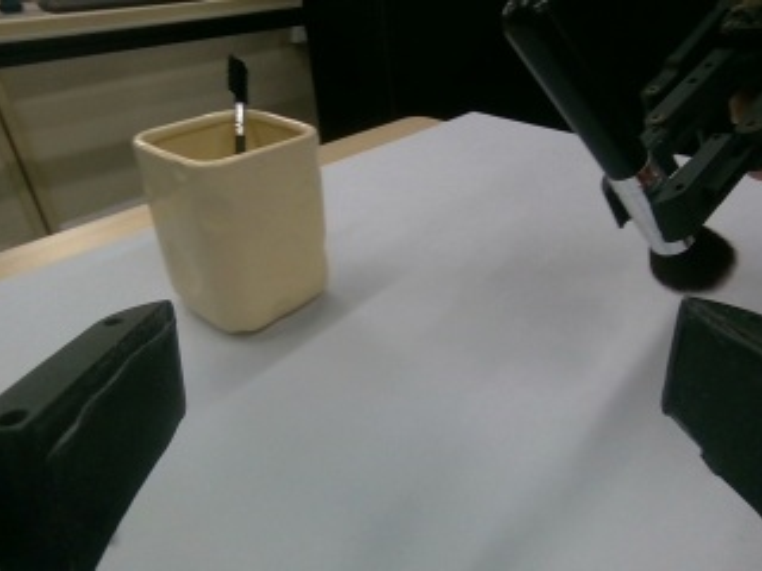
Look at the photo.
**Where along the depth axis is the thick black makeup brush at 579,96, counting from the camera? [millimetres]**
I'd estimate 169 millimetres.

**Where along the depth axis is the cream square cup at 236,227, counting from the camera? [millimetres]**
I'd estimate 262 millimetres.

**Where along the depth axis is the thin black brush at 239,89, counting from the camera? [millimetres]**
I'd estimate 313 millimetres.

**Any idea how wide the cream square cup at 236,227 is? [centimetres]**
My estimate is 9.4 centimetres.

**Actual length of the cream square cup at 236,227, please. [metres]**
Roughly 0.133 metres.

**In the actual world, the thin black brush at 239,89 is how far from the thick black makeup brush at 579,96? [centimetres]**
21.5 centimetres or so.

